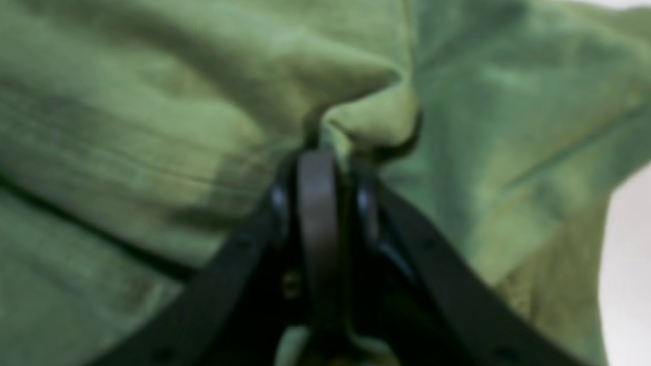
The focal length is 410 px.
How far from the spot at pixel [533, 296] is the spot at pixel [482, 231]? [mm]
Answer: about 25 millimeters
In this picture, how far from the camera is the spot at pixel [459, 234]? [mm]
Answer: about 110 millimeters
how far away is the spot at pixel [102, 329] from the spot at pixel [639, 265]
[mm]
Answer: about 155 millimeters
